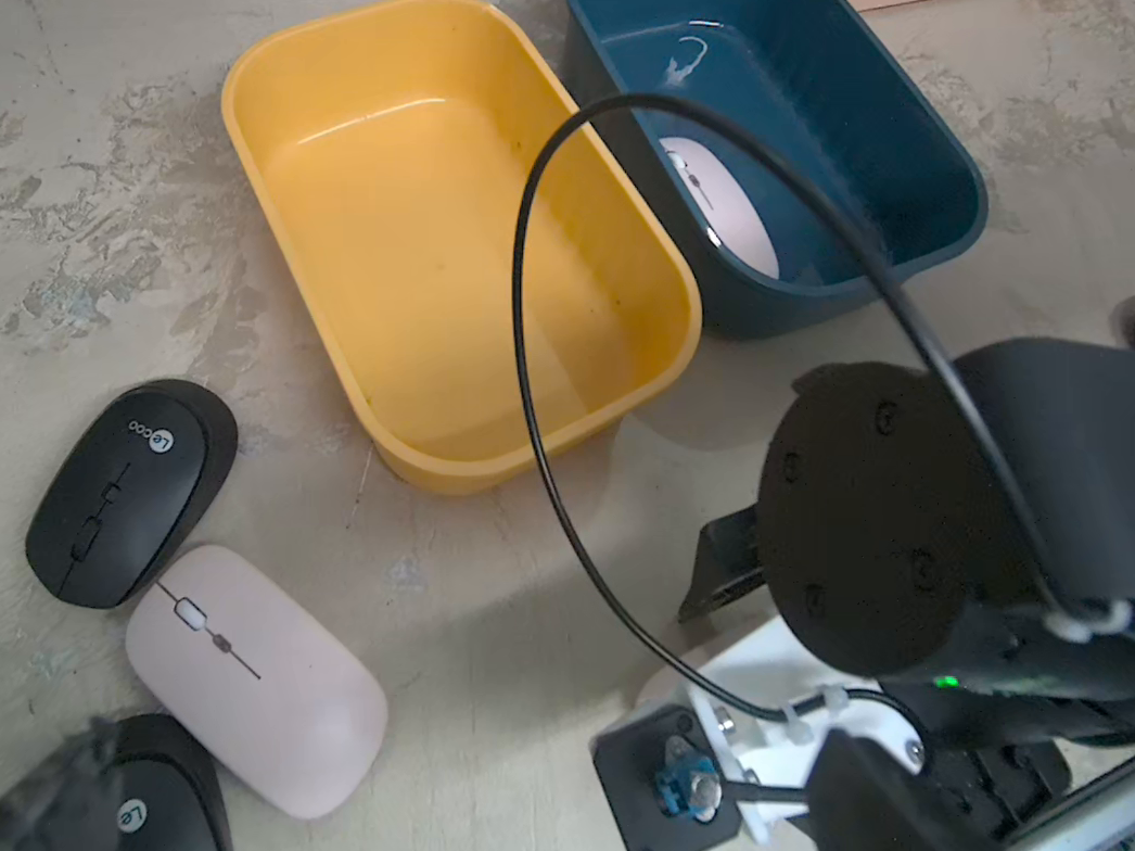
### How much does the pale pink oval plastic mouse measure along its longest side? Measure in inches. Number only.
4.3

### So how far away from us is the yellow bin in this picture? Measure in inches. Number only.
16.9

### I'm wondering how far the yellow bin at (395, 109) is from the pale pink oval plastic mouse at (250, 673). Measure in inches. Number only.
11.6

